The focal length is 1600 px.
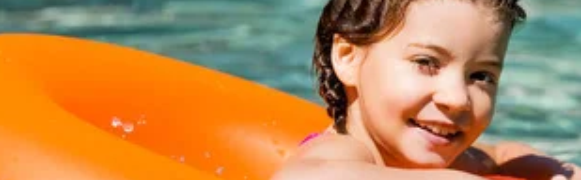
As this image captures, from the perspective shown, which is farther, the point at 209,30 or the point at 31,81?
the point at 209,30

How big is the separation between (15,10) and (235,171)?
4.09 m

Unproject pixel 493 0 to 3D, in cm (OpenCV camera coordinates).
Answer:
(48, -21, 375)

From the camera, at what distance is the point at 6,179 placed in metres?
3.64

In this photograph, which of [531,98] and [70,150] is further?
[531,98]

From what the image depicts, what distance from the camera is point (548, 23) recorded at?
8.52 m

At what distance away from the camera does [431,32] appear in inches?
146

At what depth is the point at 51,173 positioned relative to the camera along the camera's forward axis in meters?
3.57

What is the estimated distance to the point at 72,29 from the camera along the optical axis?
8.01 meters

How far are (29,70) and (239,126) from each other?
26.1 inches

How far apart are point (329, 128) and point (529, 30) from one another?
4389mm

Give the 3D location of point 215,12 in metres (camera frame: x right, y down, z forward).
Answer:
(-0.40, -0.42, 8.56)

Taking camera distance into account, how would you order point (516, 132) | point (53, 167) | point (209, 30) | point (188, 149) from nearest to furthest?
point (53, 167)
point (188, 149)
point (516, 132)
point (209, 30)

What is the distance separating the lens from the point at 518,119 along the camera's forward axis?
6.60 meters

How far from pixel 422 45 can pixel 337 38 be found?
348 millimetres

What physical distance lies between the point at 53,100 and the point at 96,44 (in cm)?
49

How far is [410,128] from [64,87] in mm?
1015

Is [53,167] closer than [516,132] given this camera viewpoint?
Yes

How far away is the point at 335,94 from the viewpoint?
4.08 m

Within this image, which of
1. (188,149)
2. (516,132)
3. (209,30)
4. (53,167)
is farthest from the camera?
(209,30)

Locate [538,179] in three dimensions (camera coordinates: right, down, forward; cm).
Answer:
(66, 24, 424)

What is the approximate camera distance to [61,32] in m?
7.93

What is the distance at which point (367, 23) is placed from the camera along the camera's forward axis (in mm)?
3851
